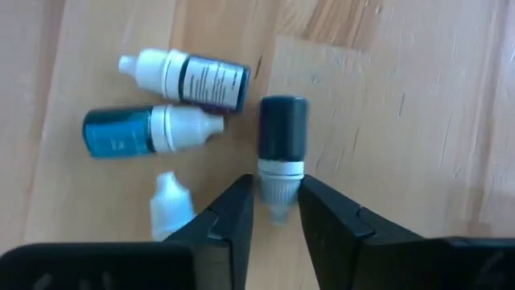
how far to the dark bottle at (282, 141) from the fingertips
It measures 2.4 centimeters.
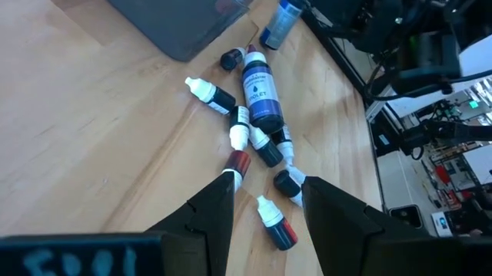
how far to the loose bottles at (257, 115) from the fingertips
It measures 13.7 centimeters.
